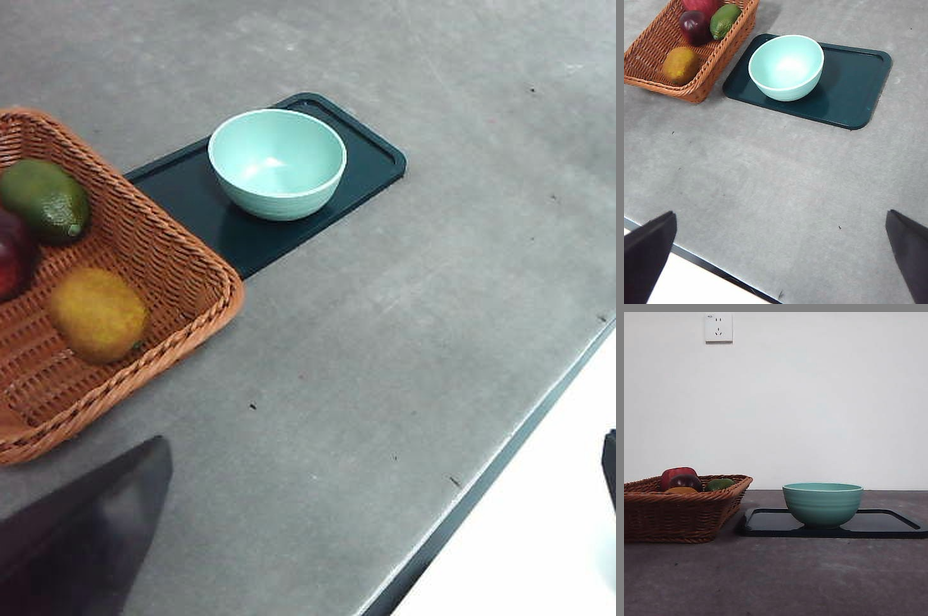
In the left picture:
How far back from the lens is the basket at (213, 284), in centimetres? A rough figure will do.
43 centimetres.
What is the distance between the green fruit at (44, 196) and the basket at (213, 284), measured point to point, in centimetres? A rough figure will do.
15 centimetres.
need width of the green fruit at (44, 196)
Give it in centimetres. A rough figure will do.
5 centimetres.
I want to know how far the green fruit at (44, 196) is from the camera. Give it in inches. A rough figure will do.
18 inches.
